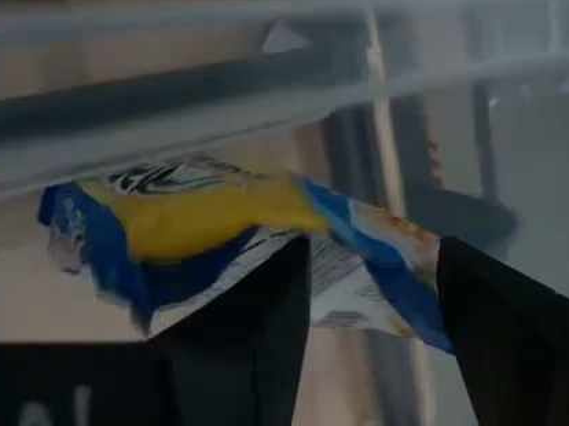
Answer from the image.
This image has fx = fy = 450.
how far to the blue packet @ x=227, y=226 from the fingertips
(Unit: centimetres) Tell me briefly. 3.7 centimetres in a straight line.
